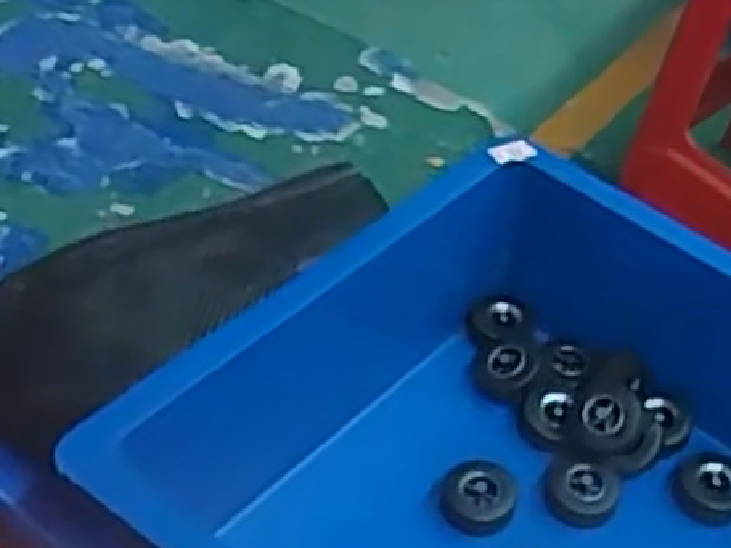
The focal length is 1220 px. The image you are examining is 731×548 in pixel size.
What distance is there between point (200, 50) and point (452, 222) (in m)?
1.177

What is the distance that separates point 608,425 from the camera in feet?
2.059

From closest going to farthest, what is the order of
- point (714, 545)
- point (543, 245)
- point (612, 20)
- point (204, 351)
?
point (204, 351), point (714, 545), point (543, 245), point (612, 20)

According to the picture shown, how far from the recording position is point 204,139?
65.37 inches

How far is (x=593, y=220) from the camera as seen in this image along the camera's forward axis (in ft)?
2.139

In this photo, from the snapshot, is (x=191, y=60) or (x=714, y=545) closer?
(x=714, y=545)

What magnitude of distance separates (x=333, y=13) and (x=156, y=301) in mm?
1394

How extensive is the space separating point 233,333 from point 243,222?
0.340 feet

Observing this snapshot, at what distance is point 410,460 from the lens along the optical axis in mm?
659

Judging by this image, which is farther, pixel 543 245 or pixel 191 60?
pixel 191 60

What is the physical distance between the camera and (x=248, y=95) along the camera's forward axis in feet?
5.623

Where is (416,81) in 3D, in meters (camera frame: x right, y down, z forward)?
(0.074, -0.271, 1.733)

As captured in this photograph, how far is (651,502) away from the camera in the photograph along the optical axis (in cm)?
62.3

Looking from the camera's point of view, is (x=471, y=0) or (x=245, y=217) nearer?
(x=245, y=217)

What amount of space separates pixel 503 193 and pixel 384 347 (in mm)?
112

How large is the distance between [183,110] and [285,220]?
107.9 cm

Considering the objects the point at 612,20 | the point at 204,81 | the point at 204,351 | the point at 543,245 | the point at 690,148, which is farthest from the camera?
the point at 612,20

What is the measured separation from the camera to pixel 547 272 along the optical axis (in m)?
0.685

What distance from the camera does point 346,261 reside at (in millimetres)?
584

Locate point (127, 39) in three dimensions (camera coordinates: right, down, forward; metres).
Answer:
(-0.345, -0.343, 1.850)

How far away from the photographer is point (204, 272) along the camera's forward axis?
609mm

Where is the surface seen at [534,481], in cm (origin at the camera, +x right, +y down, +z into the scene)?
(8.9, 10.9, 63.4)

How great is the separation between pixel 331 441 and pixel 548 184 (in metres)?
0.183
